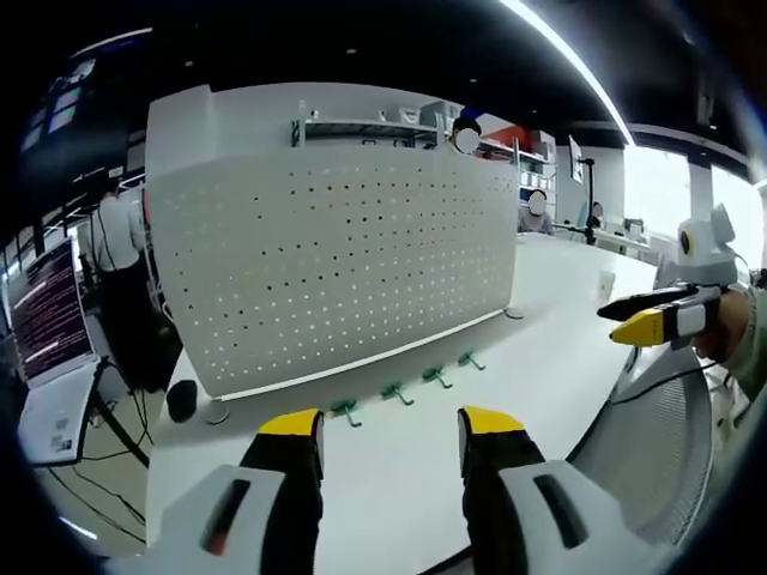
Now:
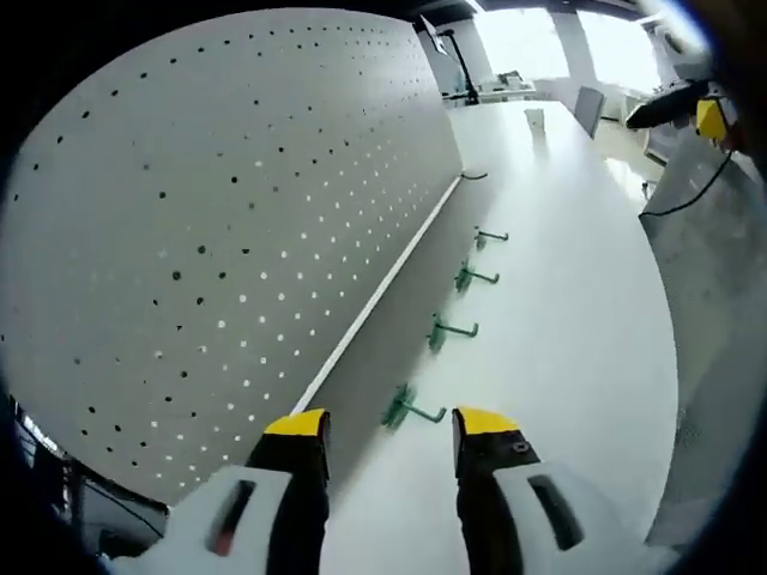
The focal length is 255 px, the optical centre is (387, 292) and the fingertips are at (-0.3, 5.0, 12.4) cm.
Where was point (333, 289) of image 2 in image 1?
[343, 340]
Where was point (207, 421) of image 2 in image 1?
[238, 353]
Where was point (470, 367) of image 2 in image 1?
[392, 417]
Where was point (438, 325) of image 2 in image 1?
[393, 388]
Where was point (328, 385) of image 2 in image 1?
[312, 383]
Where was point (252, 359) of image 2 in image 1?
[280, 344]
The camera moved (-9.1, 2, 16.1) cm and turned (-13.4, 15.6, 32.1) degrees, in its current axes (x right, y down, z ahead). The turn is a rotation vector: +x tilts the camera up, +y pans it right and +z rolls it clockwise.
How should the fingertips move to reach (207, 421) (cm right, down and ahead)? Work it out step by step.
Match in image 1: (238, 353)
Lens distortion: too large to triangulate
Depth ≈ 14.9 cm
Right of the camera ≈ -14.7 cm
Down from the camera ≈ 10.5 cm
From the fingertips = (right, down, depth) - fingertips = (-14.7, 10.5, 14.9) - (-0.3, 5.0, 12.4) = (-14.4, 5.5, 2.5) cm
Between the fingers? no
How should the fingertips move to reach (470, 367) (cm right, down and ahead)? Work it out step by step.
Match in image 1: (392, 417)
Lens distortion: small
Corrected for the turn = (392, 417) rotated by (13.4, -15.6, -32.1) degrees = (373, 351)
Disparity in x = 373 - 470 = -97 px
Pixels from centre = 373 - 387 = -14 px
Depth = (focal length · move right - pixels from centre · move ahead) / disparity = (255 · (-9.1) - (-14) · 16.1) / (-97) = (-2320.5 - (-225.4)) / (-97) = -2095.1 / (-97) = 21.6 cm
Right of the camera ≈ 7.5 cm
Down from the camera ≈ 6.8 cm
From the fingertips = (right, down, depth) - fingertips = (7.5, 6.8, 21.6) - (-0.3, 5.0, 12.4) = (7.8, 1.8, 9.2) cm
Between the fingers? no
